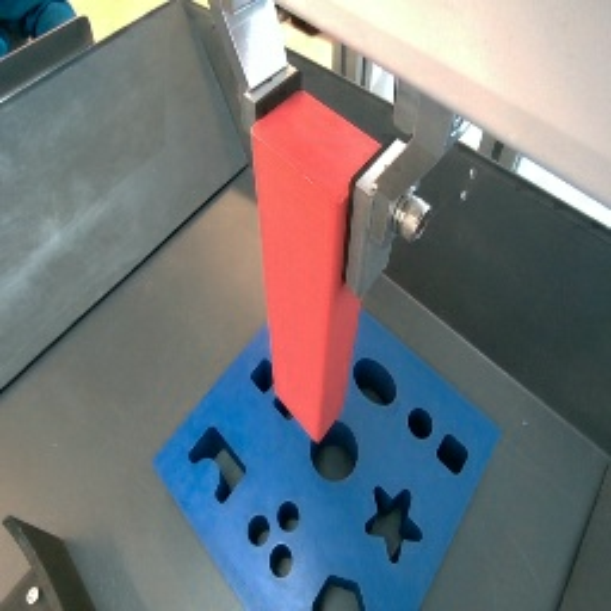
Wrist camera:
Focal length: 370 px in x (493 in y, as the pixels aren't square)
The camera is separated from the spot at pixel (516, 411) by 15.4 in.
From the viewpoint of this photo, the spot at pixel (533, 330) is 14.6 in away.
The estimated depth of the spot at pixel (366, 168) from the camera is 4.6 in.
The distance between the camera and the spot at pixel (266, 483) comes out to 12.8 in.
